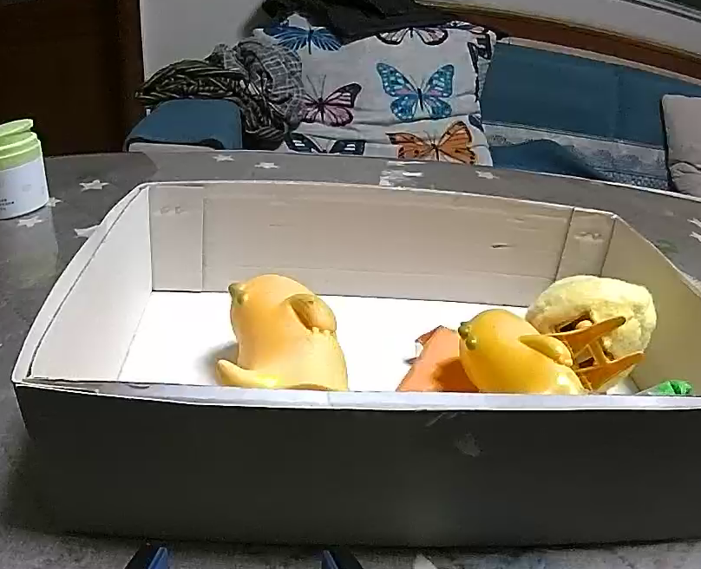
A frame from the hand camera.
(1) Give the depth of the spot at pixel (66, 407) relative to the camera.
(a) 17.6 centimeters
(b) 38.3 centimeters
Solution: (a) 17.6 centimeters
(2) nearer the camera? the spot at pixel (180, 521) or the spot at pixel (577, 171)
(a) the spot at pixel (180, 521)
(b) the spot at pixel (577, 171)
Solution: (a) the spot at pixel (180, 521)
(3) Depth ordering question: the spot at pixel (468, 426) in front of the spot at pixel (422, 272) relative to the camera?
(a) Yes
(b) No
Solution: (a) Yes
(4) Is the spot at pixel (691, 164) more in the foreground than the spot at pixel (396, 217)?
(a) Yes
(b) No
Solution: (b) No
